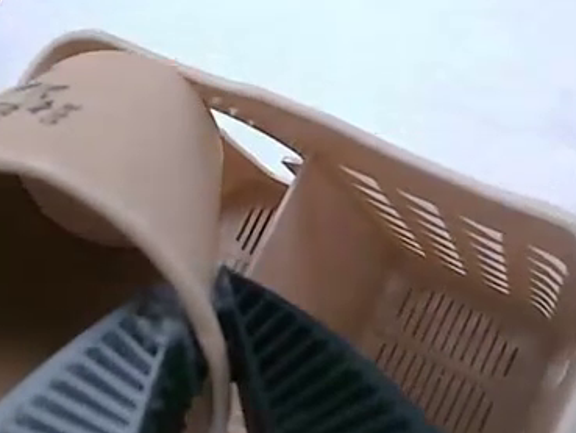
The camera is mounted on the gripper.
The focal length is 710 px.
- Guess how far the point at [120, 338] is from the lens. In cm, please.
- 11.0cm
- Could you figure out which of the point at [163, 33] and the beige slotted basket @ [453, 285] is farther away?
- the point at [163, 33]
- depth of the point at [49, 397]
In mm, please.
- 99mm
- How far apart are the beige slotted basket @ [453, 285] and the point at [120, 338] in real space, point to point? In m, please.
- 0.185m
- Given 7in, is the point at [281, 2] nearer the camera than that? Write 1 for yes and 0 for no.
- 0
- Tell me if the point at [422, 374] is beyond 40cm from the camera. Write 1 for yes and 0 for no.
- 0
